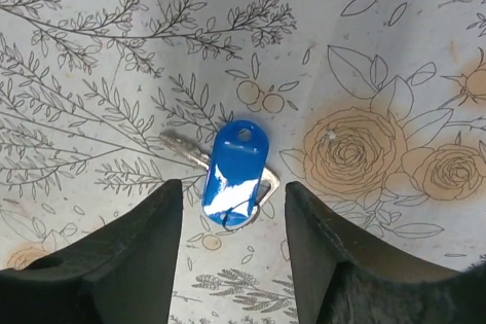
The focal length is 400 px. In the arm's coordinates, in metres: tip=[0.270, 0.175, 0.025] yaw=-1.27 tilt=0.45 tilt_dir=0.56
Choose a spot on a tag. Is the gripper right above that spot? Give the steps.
Tag: at (238, 155)
Going straight down, the gripper lands at: (237, 169)
Error right in the image: about 0.001 m
Error up in the image: about 0.006 m
Image right, in the arm's axes = (cos(yaw), sin(yaw)) = (cos(-1.27), sin(-1.27)) = (0.296, -0.955)
Image up, in the arm's axes = (-sin(yaw), cos(yaw)) = (0.955, 0.296)
Move = error right * image right + error up * image up = 0.001 * (0.296, -0.955) + 0.006 * (0.955, 0.296) = (0.006, 0.001) m
Target = tip + move = (0.270, 0.175) + (0.006, 0.001) = (0.276, 0.176) m
Distance to move = sqrt(0.006^2 + 0.001^2) = 0.006 m
Lined up (within 0.02 m)? 0.006 < 0.02, so yes
